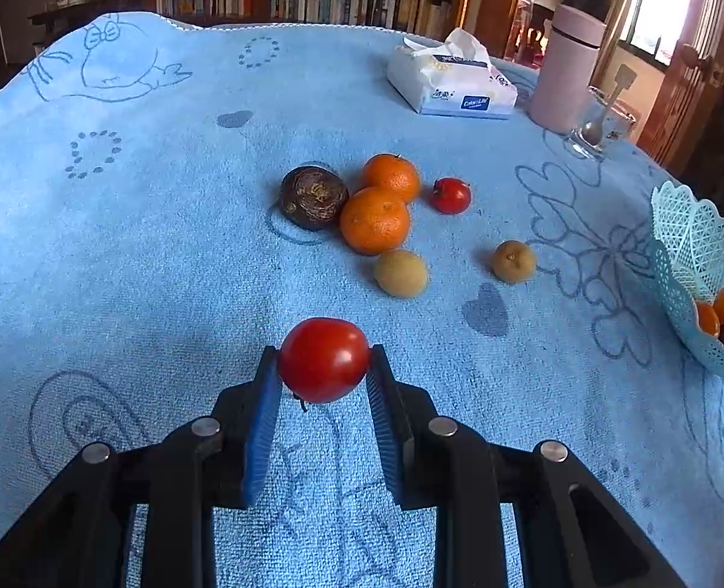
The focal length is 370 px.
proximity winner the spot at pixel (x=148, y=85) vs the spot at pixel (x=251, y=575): The spot at pixel (x=251, y=575).
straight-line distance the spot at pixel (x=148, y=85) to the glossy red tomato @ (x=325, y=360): 0.377 metres.
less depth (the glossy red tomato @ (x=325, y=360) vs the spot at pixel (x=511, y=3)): The glossy red tomato @ (x=325, y=360).
